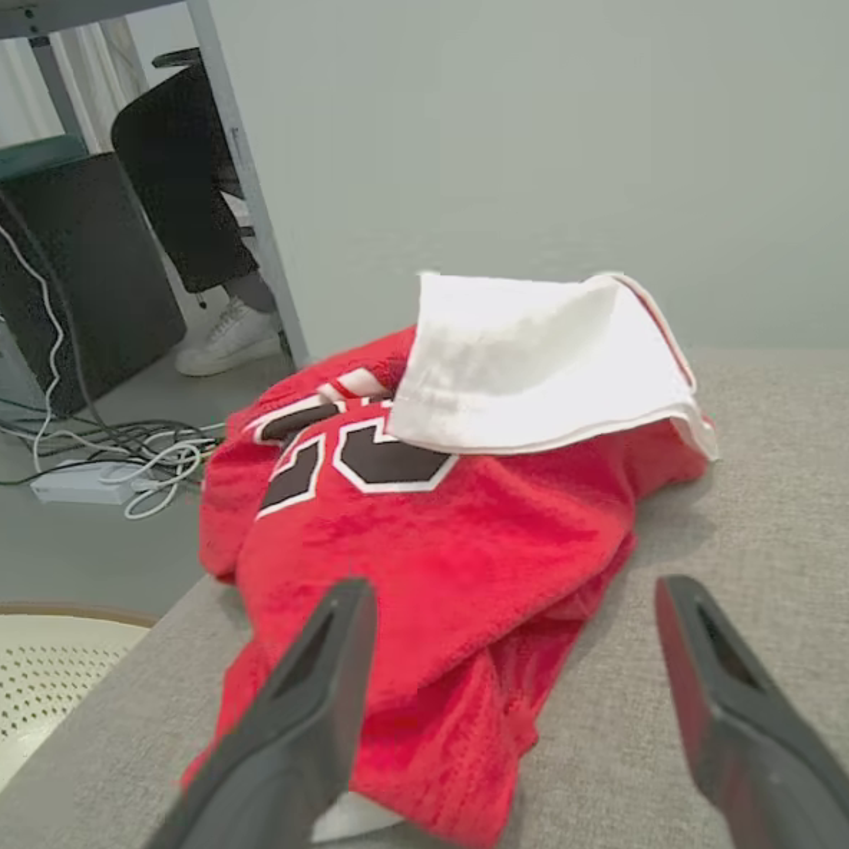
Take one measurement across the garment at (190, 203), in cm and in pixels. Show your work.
Real size ≈ 36.6 cm
Edge pixels: (152, 88), (217, 284)
Apparent size = √((217 − 152)² + (284 − 88)²) = 206 px
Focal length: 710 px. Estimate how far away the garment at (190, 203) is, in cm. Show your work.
Depth = focal length × real size ÷ apparent size = 710 × 36.6 ÷ 206 = 126.1 cm
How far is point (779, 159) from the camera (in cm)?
59.7
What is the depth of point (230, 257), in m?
1.437
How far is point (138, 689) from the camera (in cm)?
26.2
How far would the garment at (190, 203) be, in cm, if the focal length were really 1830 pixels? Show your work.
Depth = focal length × real size ÷ apparent size = 1830 × 36.6 ÷ 206 = 325.1 cm
